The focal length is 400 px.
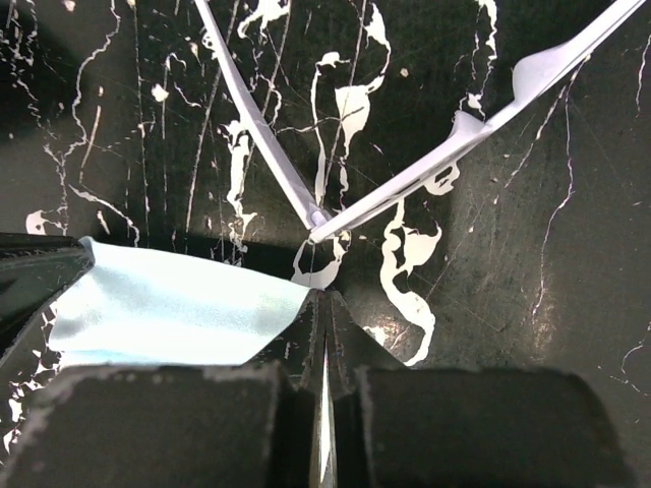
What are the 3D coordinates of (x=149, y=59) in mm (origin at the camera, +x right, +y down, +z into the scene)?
(-74, -77, 161)

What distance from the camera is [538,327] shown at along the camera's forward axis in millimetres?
168

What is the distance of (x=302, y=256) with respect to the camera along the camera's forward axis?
173mm

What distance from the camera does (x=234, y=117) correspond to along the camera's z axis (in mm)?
162

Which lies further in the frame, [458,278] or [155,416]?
[458,278]

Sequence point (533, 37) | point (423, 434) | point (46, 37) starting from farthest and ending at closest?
1. point (46, 37)
2. point (533, 37)
3. point (423, 434)

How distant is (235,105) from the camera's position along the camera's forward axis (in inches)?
6.35

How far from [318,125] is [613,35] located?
4.27 inches

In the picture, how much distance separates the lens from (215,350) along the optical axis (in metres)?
0.181

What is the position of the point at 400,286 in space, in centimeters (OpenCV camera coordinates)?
(3.0, 1.6, 17.1)

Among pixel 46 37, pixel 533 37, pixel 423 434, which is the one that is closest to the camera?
pixel 423 434

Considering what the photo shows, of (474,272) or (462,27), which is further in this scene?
(474,272)

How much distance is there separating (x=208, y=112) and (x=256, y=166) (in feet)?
0.097

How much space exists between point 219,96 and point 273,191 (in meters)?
0.044

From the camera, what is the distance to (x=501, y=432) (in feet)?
0.115

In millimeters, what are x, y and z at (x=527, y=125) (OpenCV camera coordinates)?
(74, -46, 148)

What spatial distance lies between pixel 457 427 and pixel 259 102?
15.0cm

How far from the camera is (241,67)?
0.156 metres

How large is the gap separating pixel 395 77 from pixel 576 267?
4.11 inches

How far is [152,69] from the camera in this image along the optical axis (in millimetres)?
161

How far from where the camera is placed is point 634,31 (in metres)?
0.136

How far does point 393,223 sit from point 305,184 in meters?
0.039

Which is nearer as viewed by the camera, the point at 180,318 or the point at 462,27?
the point at 462,27
